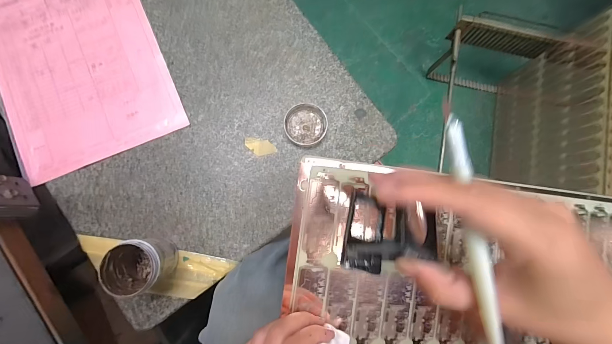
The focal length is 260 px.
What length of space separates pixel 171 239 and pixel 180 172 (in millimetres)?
85

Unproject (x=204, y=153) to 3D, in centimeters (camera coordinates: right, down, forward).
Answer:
(-13.6, -2.4, 34.6)

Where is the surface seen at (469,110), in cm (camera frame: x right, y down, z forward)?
(57.7, -21.7, 91.4)

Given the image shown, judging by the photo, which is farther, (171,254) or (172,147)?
(172,147)

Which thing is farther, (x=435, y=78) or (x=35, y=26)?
(x=435, y=78)

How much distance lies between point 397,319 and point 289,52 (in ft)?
1.170

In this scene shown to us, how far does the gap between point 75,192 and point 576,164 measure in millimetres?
924

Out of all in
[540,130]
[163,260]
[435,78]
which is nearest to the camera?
[163,260]

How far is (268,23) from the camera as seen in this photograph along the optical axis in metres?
0.373

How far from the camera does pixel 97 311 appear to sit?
0.472 metres

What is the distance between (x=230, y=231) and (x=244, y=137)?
0.125 metres

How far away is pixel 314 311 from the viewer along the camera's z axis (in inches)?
9.76

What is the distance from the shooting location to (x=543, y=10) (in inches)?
38.82

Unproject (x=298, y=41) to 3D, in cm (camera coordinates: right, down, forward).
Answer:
(-1.0, -18.8, 37.3)

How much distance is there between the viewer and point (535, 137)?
2.211ft

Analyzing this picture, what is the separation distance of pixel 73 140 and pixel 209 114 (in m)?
0.176

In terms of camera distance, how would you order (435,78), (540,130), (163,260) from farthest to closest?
(435,78), (540,130), (163,260)

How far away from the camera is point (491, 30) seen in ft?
2.333

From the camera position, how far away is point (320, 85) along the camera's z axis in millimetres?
365

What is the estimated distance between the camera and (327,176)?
9.55 inches

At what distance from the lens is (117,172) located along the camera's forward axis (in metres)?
0.337

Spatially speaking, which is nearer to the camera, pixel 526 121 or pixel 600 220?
pixel 600 220

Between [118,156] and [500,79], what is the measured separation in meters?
1.082
